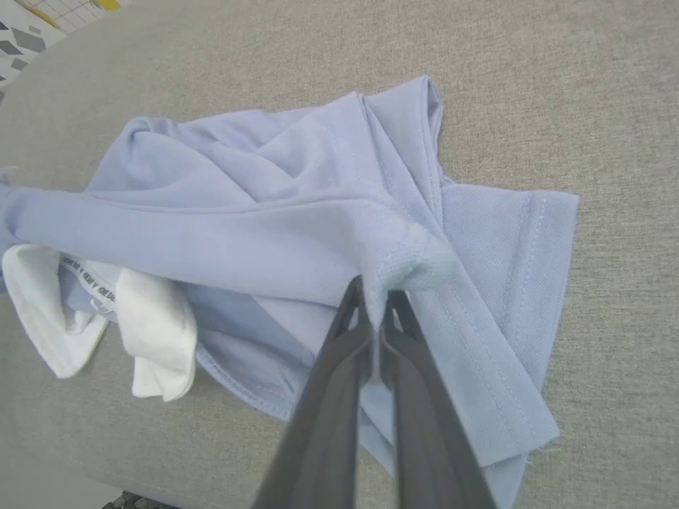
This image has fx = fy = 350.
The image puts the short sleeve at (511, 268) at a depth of 15cm.
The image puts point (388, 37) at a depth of 21cm.
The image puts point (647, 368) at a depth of 13cm.
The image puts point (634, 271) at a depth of 13cm.
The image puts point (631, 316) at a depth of 13cm.
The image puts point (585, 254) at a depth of 14cm.
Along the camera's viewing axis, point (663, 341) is 12cm out.
